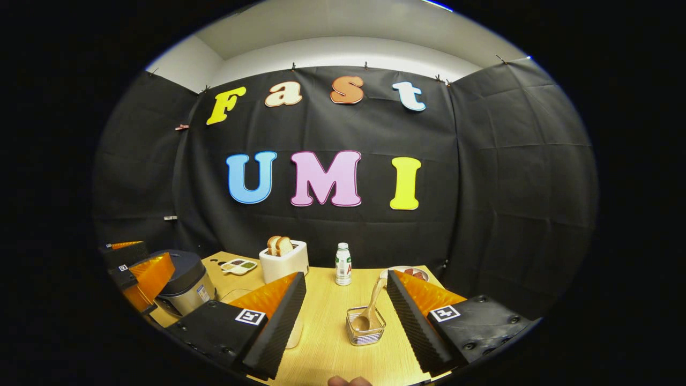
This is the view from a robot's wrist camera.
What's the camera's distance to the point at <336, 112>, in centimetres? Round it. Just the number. 87
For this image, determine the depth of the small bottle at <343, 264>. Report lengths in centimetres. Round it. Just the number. 60
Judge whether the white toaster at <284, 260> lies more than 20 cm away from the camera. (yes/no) yes
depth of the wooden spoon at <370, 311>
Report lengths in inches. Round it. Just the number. 13
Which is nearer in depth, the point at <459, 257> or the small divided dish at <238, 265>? small divided dish at <238, 265>
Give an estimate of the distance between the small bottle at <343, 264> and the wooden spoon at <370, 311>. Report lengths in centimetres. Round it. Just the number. 28
